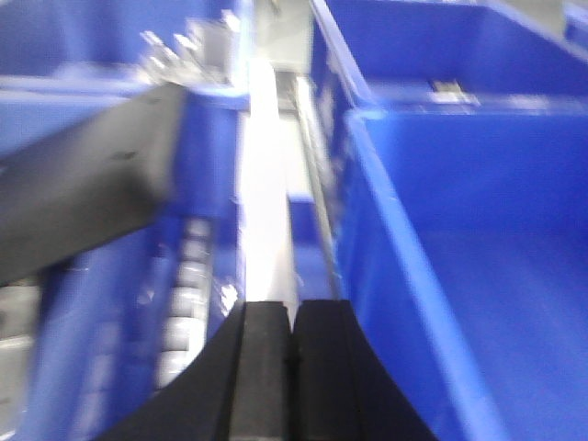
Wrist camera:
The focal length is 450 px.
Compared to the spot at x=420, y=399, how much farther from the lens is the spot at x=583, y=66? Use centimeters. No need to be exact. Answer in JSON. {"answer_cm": 31}
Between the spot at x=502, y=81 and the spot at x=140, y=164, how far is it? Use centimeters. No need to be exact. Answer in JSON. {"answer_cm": 71}
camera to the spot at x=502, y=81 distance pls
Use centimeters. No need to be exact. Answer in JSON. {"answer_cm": 80}
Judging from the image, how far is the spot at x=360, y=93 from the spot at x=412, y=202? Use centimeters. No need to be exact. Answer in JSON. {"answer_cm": 14}
